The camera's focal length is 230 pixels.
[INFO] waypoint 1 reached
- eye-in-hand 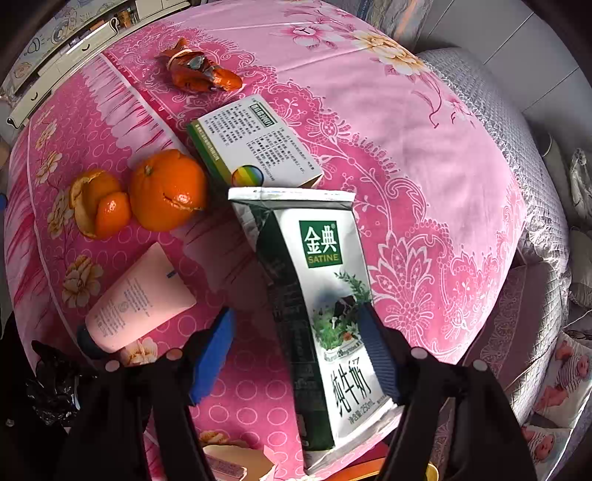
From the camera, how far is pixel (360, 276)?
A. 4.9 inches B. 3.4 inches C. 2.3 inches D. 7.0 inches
A
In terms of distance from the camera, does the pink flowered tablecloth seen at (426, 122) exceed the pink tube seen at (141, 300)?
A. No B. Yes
B
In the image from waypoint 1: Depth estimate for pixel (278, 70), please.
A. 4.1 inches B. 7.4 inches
B
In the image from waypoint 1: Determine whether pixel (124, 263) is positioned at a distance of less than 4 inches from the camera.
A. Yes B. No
B
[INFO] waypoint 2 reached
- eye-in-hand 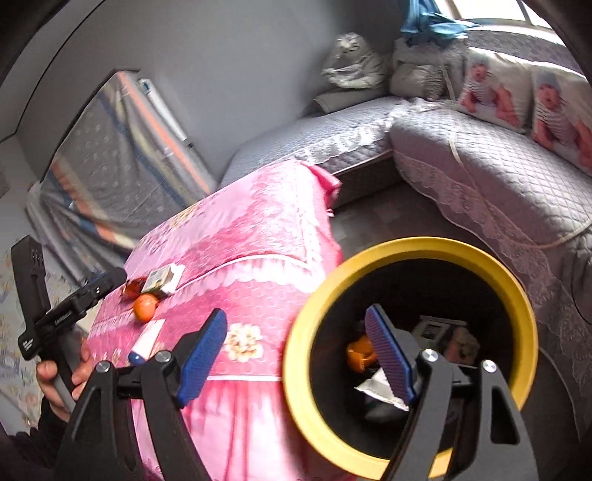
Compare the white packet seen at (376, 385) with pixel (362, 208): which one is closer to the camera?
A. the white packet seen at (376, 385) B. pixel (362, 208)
A
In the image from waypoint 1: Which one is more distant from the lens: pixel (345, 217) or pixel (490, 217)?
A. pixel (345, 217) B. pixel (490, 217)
B
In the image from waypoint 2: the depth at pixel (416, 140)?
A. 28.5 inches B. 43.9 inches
A
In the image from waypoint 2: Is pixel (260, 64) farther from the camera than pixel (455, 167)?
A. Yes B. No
A
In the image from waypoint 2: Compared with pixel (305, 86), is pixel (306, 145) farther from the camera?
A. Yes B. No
B
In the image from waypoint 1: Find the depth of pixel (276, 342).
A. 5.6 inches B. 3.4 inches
A
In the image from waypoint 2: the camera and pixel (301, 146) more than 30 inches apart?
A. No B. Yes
B
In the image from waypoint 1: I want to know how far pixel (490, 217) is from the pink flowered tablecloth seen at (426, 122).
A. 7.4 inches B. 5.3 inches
B
